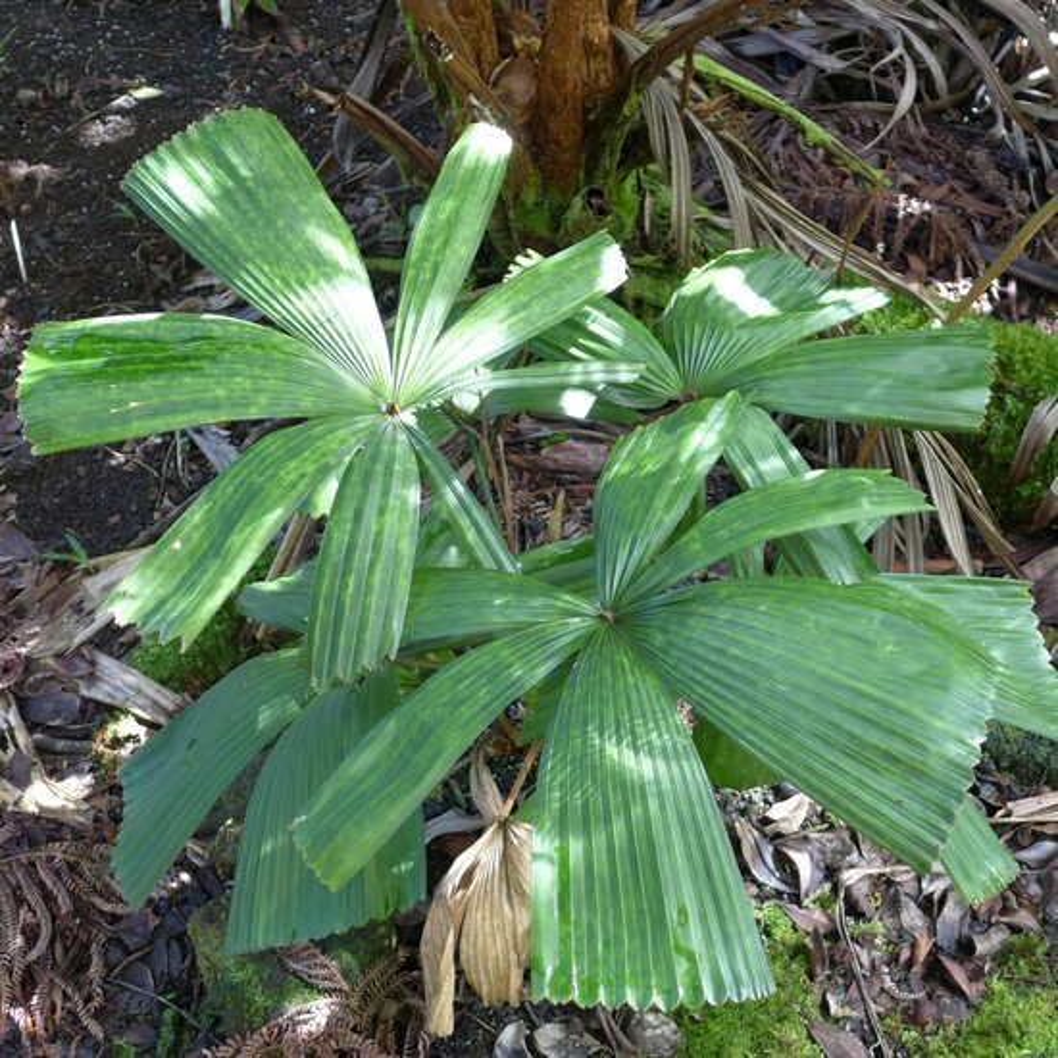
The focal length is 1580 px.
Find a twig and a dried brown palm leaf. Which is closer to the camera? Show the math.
Twig: at (160, 1001), depth ≈ 225.1 cm
Dried brown palm leaf: at (481, 908), depth ≈ 179.2 cm
Depths: 179.2 < 225.1
Closer: dried brown palm leaf
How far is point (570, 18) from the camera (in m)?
2.386
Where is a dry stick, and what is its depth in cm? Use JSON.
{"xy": [387, 133], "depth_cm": 249.2}
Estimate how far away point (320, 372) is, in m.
1.713
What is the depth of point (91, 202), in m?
3.310
